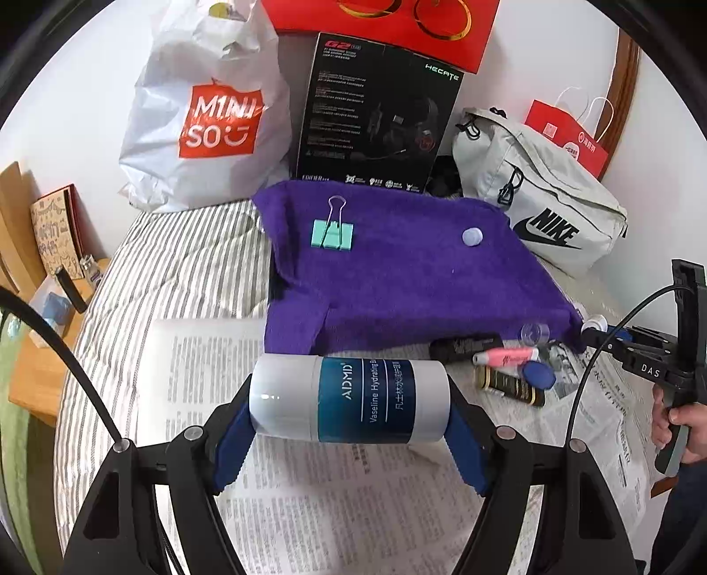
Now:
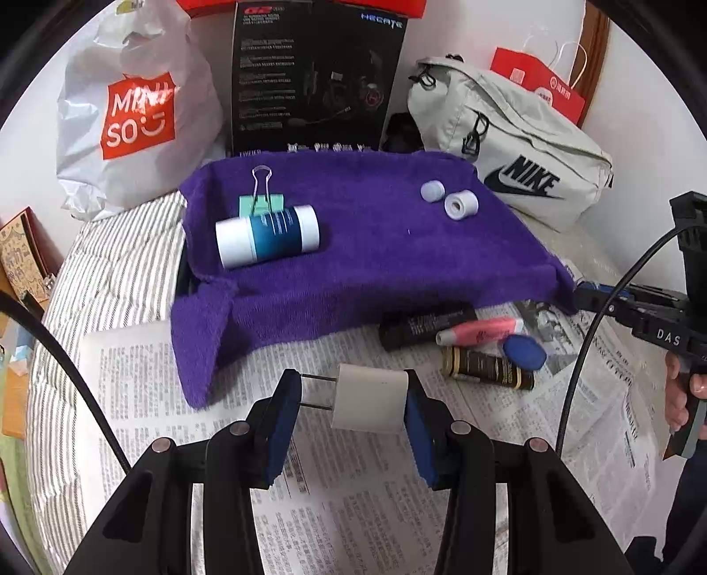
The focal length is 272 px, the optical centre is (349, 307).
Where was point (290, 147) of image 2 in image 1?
[348, 178]
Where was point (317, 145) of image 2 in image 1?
[372, 180]
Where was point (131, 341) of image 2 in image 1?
[209, 333]
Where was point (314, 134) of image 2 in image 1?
[370, 169]
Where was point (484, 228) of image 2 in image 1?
[513, 273]
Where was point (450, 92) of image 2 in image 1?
[493, 146]
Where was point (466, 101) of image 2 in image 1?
[506, 155]
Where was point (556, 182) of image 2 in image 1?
[575, 233]
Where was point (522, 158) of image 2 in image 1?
[547, 210]
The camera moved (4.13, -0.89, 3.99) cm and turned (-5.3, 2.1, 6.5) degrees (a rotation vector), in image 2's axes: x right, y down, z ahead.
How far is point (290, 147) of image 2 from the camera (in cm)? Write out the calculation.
In image 1: (348, 178)
Lens distortion: too large to triangulate
Estimated depth ≈ 31.4 cm
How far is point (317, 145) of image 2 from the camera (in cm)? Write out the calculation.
In image 1: (372, 180)
Lens distortion: too large to triangulate
Estimated depth ≈ 32.3 cm
